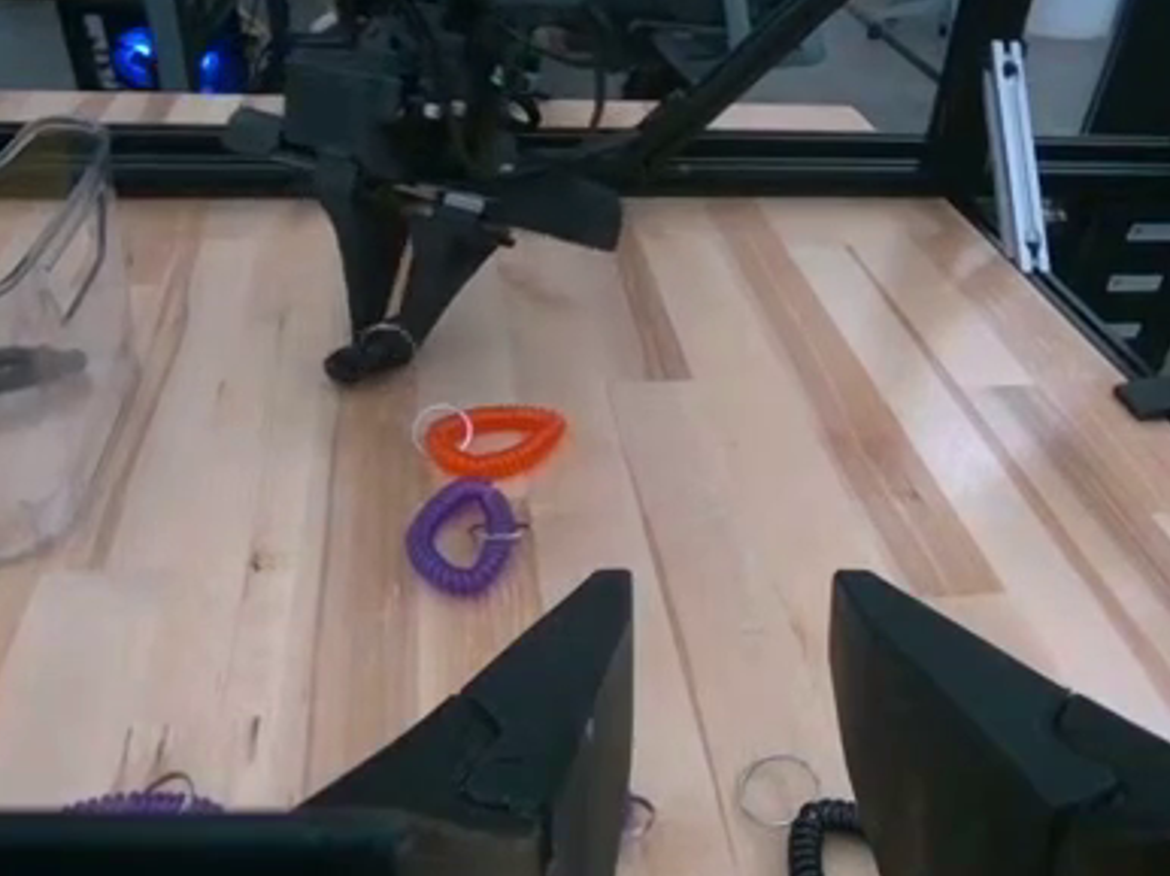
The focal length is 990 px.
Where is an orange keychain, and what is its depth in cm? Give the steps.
Position in the image: (538, 422)
Endpoints: (425, 442), (559, 442)
Size in the image = 559 - 425 = 134 px
True size ~ 5.7 cm
Distance from the camera = focal length * true size / size in the image = 990 * 5.7 / 134 = 42.1 cm
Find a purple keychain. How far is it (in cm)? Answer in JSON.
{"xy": [465, 580], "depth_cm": 36.2}
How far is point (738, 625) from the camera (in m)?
0.359
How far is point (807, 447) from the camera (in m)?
0.450
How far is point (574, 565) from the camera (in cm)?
37.7
